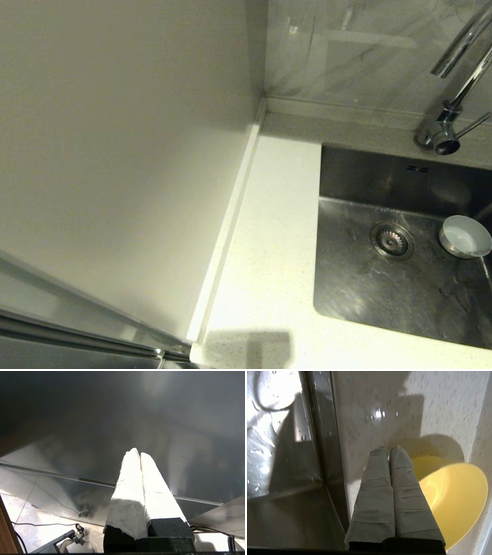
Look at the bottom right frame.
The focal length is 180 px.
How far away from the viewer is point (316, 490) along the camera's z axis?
1.343 feet

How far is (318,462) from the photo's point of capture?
39.8 cm

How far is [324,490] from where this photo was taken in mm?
411

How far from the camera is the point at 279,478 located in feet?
1.259

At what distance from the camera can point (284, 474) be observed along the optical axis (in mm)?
384

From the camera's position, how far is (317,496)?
0.404m
